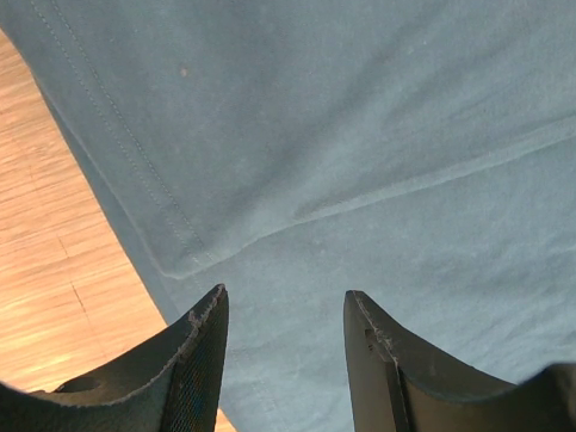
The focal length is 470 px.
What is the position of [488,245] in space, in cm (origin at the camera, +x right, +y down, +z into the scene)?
(9.9, 1.4, 22.8)

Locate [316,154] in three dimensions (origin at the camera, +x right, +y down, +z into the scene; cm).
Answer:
(1.2, -2.6, 20.5)

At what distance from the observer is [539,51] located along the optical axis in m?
0.192

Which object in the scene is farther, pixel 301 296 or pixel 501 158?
pixel 301 296

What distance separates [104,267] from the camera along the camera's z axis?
224 mm

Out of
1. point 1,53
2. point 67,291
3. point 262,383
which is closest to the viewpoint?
point 1,53

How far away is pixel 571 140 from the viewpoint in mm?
209

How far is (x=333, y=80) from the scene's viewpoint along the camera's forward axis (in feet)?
0.633

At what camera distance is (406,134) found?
20.3 cm

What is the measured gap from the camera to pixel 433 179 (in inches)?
8.36

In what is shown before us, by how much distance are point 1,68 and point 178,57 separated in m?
0.069

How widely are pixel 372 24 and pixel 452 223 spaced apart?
0.321 ft

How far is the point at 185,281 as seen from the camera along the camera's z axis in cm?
22.8

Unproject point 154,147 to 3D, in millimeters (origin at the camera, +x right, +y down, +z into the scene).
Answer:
(-56, -29, 199)

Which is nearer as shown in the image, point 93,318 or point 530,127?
point 530,127

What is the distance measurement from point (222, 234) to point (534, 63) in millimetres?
153

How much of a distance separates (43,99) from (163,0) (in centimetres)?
6.3

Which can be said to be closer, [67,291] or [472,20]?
[472,20]

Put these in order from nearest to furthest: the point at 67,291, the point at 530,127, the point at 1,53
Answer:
the point at 1,53, the point at 530,127, the point at 67,291

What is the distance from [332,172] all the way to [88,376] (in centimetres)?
14.8

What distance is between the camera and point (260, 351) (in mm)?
248

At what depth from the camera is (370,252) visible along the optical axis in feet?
0.743

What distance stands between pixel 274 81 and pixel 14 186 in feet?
0.399
